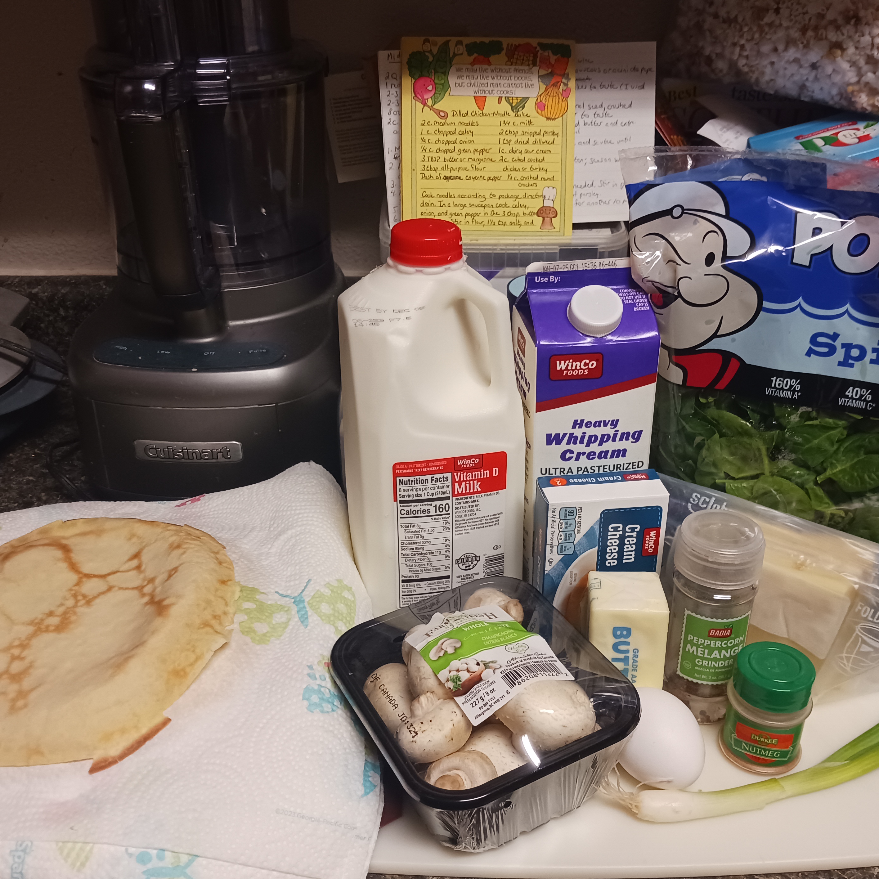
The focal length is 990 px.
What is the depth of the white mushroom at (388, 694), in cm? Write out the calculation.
Endpoints: (393, 662), (393, 734)
Actual size ≈ 3.7 cm
Size in pixels = 734 − 662 = 72 px
Distance = focal length × actual size / size in pixels = 990 × 3.7 / 72 = 50.9 cm
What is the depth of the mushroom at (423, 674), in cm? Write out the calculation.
Endpoints: (406, 634), (433, 709)
Actual size ≈ 4.3 cm
Size in pixels = √((433 − 406)² + (709 − 634)²) = 80 px
Distance = focal length × actual size / size in pixels = 990 × 4.3 / 80 = 53.2 cm
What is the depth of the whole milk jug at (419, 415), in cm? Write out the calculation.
Endpoints: (424, 220), (433, 594)
Actual size ≈ 23.4 cm
Size in pixels = √((433 − 424)² + (594 − 220)²) = 374 px
Distance = focal length × actual size / size in pixels = 990 × 23.4 / 374 = 61.9 cm
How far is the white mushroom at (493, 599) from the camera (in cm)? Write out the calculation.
Endpoints: (466, 600), (523, 614)
Actual size ≈ 3.5 cm
Size in pixels = √((523 − 466)² + (614 − 600)²) = 59 px
Distance = focal length × actual size / size in pixels = 990 × 3.5 / 59 = 58.7 cm
